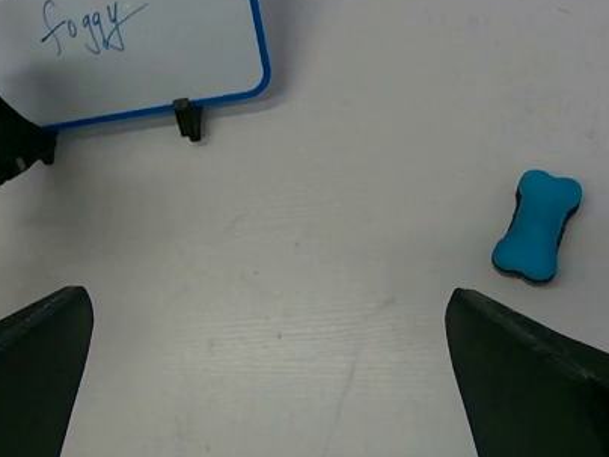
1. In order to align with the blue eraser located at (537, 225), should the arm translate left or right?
Going by the photo, right.
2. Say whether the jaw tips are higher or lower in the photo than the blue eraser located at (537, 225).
In the photo, the jaw tips appear lower than the blue eraser located at (537, 225).
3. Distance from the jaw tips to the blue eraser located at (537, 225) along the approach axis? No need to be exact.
That'd be 16 cm.
